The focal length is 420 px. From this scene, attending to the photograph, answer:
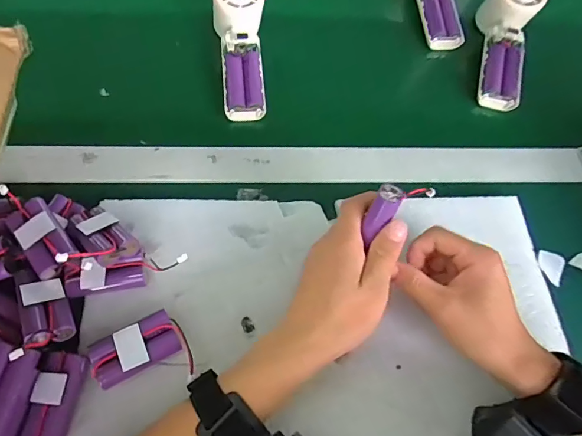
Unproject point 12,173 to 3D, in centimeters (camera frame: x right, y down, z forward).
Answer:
(-25.9, -4.2, 36.0)

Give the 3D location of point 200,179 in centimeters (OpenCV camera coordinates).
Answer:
(-9.2, -3.8, 40.9)

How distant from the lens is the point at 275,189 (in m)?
0.417

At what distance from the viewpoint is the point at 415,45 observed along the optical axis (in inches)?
21.32

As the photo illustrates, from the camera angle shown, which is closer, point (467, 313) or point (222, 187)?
point (467, 313)

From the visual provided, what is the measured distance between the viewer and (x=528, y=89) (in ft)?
2.957

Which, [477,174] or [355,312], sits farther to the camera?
[477,174]

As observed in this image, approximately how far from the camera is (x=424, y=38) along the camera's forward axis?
53.6 centimetres

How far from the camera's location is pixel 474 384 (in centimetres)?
35.6

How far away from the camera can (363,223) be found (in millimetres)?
321

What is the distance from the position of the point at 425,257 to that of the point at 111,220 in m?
0.258

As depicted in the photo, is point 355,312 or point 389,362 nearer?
point 355,312

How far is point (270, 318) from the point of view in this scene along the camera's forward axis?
36.2cm

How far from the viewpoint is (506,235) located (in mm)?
429

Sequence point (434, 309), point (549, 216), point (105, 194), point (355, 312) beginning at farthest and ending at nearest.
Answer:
point (549, 216) > point (105, 194) > point (434, 309) > point (355, 312)

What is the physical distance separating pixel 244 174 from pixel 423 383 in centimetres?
23.9

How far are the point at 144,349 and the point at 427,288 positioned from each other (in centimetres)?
21.8

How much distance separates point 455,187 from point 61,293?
0.386 m

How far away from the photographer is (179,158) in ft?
1.362

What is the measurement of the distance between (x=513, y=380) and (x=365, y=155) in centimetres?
23.3

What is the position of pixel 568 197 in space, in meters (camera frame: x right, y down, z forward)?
(0.260, -0.021, 0.442)

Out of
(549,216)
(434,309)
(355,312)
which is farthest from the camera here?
(549,216)

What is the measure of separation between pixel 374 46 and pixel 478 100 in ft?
0.474
